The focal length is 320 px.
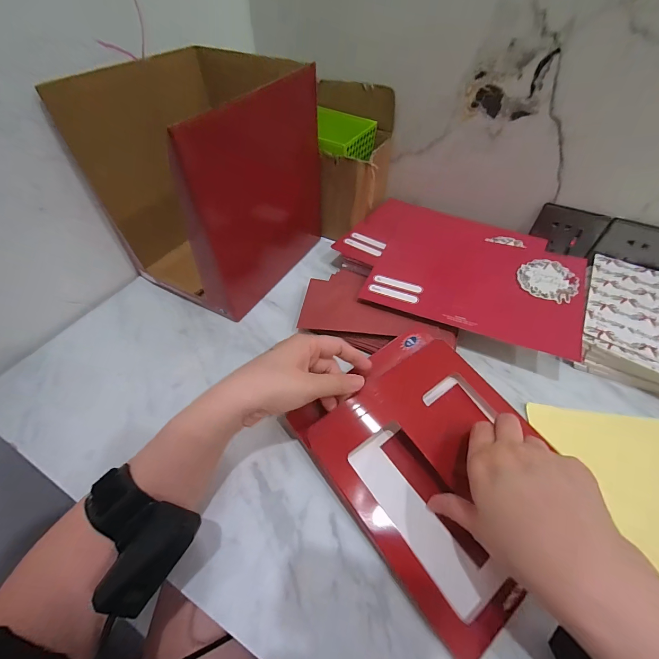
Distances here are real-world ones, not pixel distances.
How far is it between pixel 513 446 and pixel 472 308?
0.204 meters

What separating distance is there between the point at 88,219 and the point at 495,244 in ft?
1.839

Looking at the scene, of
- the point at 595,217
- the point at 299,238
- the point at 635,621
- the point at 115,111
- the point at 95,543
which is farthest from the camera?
the point at 299,238

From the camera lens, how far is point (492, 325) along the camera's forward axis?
384 millimetres

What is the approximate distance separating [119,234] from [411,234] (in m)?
0.429

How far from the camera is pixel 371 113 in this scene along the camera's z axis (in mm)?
510

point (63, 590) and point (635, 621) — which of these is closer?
point (635, 621)

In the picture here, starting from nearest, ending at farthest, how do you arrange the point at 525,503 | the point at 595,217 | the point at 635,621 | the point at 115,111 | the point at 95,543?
the point at 635,621, the point at 525,503, the point at 95,543, the point at 115,111, the point at 595,217

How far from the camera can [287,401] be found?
26.5 cm

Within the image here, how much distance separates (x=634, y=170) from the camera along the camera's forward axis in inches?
15.93

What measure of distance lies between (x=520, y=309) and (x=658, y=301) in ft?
0.606

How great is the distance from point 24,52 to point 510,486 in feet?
1.865

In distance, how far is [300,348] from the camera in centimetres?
28.8

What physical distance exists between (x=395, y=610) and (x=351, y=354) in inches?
8.49

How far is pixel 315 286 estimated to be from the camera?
459mm

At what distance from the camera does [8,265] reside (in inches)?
14.90

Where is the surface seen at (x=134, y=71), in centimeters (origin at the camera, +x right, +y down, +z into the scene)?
(-24.4, -32.3, 40.9)

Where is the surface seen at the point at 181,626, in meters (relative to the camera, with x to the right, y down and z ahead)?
(-0.176, 0.352, 0.372)

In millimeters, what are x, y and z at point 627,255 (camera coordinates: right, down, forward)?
(419, -104, 458)

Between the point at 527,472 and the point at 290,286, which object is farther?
the point at 290,286

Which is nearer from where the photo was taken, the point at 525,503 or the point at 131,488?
the point at 525,503

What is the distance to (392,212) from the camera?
1.796ft

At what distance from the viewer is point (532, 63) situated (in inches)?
15.43
